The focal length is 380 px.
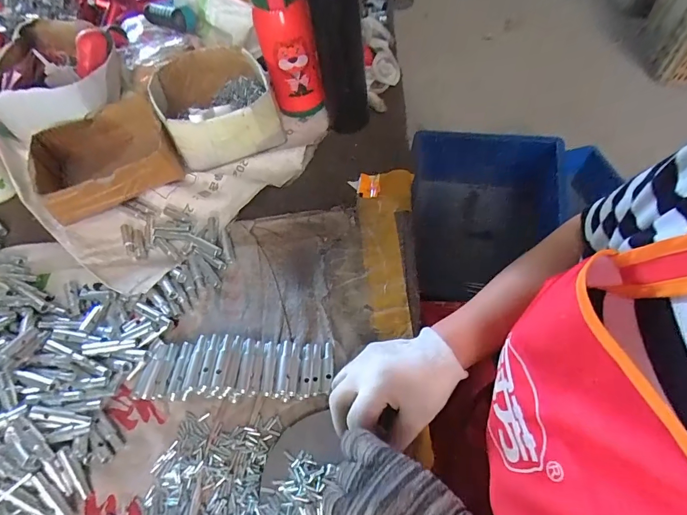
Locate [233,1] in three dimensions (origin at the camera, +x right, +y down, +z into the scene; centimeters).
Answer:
(-16.1, -37.5, 55.0)

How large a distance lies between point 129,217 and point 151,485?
32.8 centimetres

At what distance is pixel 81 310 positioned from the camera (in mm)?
442

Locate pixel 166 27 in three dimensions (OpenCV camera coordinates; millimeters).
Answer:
(-271, -353, 577)

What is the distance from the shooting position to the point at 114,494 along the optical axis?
1.131ft

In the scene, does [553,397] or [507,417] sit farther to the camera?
[507,417]

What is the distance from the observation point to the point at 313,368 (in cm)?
37.7

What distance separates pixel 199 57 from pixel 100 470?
0.516m

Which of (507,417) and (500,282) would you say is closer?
(507,417)

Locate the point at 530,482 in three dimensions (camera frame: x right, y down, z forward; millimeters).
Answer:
(120, 145, 242)

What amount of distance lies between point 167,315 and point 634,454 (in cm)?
41.4

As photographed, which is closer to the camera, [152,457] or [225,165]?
[152,457]

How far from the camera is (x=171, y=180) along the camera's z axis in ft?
1.705

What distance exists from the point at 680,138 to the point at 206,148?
1335mm

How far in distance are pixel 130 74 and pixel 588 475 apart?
665 mm

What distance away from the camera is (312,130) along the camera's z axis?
0.576m

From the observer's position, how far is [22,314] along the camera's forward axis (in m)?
0.423

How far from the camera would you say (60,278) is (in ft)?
1.535

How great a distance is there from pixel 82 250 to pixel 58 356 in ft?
0.499

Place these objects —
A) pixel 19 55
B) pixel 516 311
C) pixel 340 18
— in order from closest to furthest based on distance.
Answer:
pixel 516 311, pixel 340 18, pixel 19 55

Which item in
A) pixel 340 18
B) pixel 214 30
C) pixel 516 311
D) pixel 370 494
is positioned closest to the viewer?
pixel 370 494

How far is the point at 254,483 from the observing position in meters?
0.333

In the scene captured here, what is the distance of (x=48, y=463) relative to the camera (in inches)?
13.27
